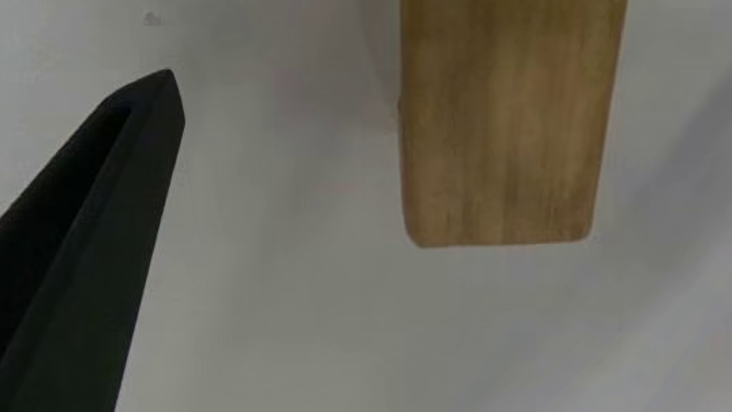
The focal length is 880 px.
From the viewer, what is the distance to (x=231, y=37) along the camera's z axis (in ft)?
0.477

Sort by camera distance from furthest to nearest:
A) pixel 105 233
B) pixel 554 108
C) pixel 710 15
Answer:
pixel 710 15
pixel 554 108
pixel 105 233

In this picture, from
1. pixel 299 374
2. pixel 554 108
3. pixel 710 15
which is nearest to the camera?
pixel 554 108

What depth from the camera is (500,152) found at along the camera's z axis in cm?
12.3

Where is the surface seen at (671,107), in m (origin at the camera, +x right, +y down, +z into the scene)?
(0.056, -0.018, 0.155)

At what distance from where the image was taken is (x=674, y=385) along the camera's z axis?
21.2 centimetres

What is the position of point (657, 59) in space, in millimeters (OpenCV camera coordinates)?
(51, -26, 149)

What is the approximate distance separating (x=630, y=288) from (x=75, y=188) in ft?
0.414

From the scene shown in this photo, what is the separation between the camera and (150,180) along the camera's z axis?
112 mm

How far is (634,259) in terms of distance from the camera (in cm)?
18.2

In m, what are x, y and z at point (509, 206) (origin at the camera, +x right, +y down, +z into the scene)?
(0.021, 0.000, 0.130)

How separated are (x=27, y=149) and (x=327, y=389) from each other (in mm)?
87

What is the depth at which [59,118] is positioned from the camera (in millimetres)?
156

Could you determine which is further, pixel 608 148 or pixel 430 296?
pixel 430 296

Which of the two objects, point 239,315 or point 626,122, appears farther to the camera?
point 239,315

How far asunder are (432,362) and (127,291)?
11.1 cm

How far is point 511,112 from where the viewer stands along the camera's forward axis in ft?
0.388

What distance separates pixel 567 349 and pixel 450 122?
0.325 ft

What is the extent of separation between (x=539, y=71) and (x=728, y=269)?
9.5 cm

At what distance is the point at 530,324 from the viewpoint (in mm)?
195

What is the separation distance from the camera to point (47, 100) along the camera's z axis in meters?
0.153

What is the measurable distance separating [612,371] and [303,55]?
11.2cm

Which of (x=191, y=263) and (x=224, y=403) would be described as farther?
(x=224, y=403)
